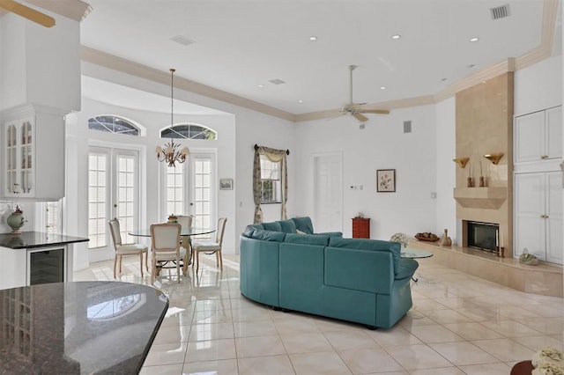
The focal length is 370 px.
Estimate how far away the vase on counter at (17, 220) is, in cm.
417.6
